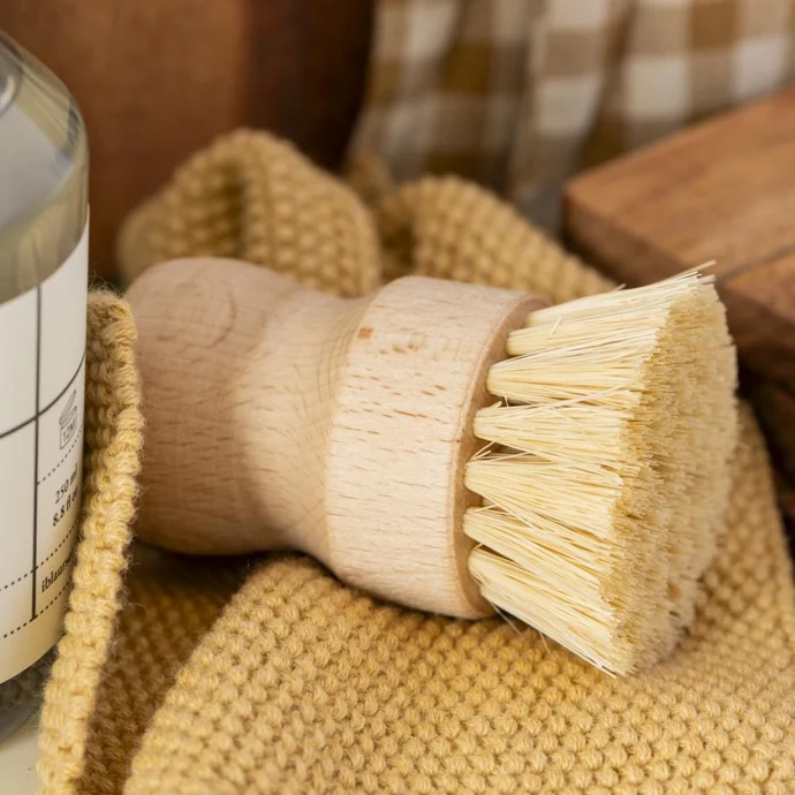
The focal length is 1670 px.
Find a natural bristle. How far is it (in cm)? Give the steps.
Pixel: (606, 468)
Edges: (572, 648), (644, 288)
Size in the image = √((644 − 572)² + (648 − 288)²) = 367 px
Real size ≈ 5.5 cm
Distance from the camera = focal length × real size / size in the image = 1670 × 5.5 / 367 = 25.0 cm
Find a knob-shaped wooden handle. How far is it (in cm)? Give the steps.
Pixel: (318, 422)
Edges: (138, 353), (477, 498)
Size in the image = √((477 − 138)² + (498 − 353)²) = 369 px
Real size ≈ 5.7 cm
Distance from the camera = focal length × real size / size in the image = 1670 × 5.7 / 369 = 25.8 cm
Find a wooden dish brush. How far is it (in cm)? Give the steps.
Pixel: (446, 444)
Edges: (146, 388), (722, 490)
Size in the image = √((722 − 146)² + (490 − 388)²) = 585 px
Real size ≈ 8.8 cm
Distance from the camera = focal length × real size / size in the image = 1670 × 8.8 / 585 = 25.1 cm
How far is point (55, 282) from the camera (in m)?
0.217
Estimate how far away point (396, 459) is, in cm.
24.5
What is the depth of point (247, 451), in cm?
26.4
